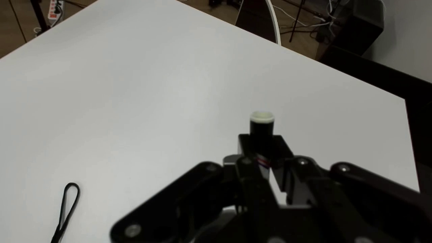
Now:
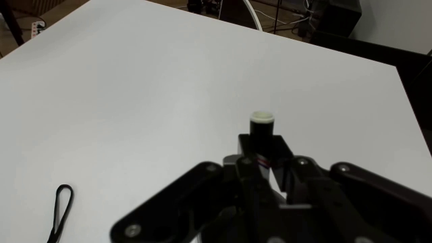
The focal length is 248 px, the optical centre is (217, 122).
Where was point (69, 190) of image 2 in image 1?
[75, 188]
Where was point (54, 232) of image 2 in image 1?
[59, 228]
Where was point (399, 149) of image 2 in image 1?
hidden
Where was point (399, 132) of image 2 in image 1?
[394, 170]
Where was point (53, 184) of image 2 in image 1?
[60, 182]
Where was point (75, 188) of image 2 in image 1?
[82, 186]
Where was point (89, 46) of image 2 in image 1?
[109, 42]
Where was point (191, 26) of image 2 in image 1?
[210, 32]
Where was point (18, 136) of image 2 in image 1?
[34, 128]
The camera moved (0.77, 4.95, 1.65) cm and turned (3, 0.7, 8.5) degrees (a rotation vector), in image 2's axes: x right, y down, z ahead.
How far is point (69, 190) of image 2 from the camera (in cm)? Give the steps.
Same point in image 1: (75, 188)
Lens distortion: small
Corrected for the turn = (75, 188) rotated by (-3, -0.7, -8.5) degrees = (81, 224)
Disparity in y = 224 - 190 = 34 px
Pixels from centre = 224 - 122 = 102 px
Depth = (focal length · move down - pixels from centre · move ahead) / disparity = (248 · 4.95 - 102 · 1.65) / 34 = (1227.6 - 168.3) / 34 = 1059.3 / 34 = 31.2 cm
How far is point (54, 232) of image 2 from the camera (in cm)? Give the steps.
Same point in image 1: (59, 228)
Lens distortion: small
Corrected for the turn = (59, 228) rotated by (-3, -0.7, -8.5) degrees = (69, 268)
Disparity in y = 268 - 232 = 36 px
Pixels from centre = 268 - 122 = 146 px
Depth = (focal length · move down - pixels from centre · move ahead) / disparity = (248 · 4.95 - 146 · 1.65) / 36 = (1227.6 - 240.9) / 36 = 986.7 / 36 = 27.4 cm
